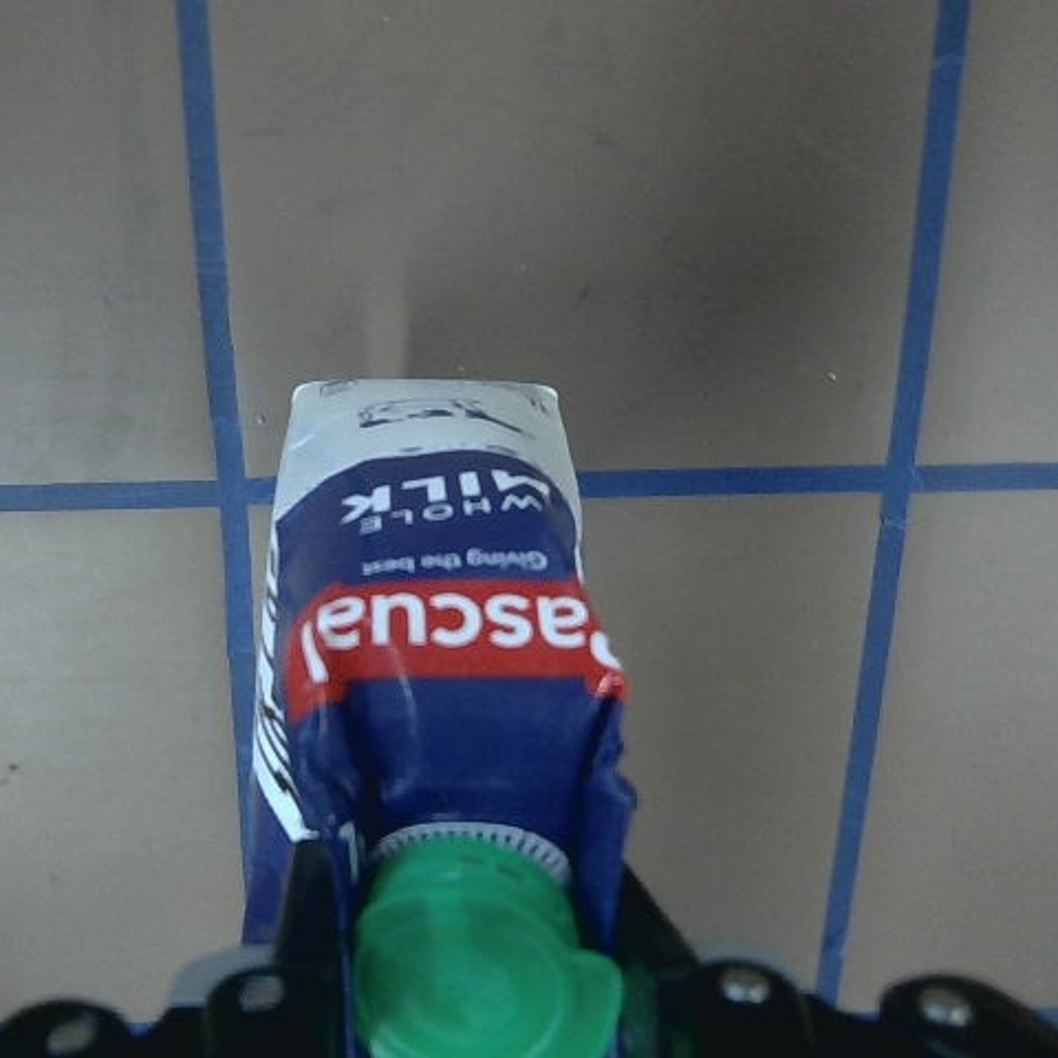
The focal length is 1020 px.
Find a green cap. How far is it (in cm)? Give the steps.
Location: (472, 968)
Opposite edges: (355, 947), (580, 947)
Size in pixels = 580 - 355 = 225 px
Real size ≈ 2.8 cm
Depth = focal length · real size / size in pixels = 1020 · 2.8 / 225 = 12.7 cm
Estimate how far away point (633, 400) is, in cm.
35.3
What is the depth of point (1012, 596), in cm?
37.4
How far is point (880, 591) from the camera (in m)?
0.374
